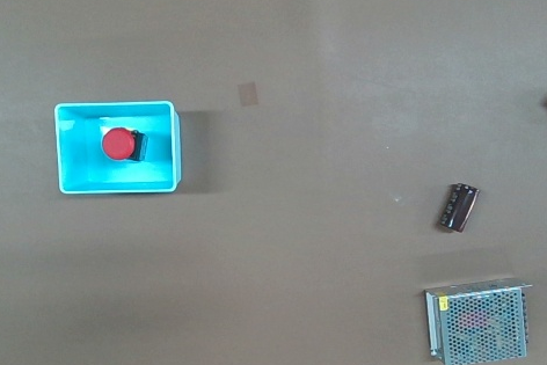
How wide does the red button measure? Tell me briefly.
Measured across, the red button comes to 0.038 m.

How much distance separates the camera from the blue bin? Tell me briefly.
In this image, the depth of the blue bin is roughly 0.606 m.

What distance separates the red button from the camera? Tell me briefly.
The camera is separated from the red button by 0.528 m.

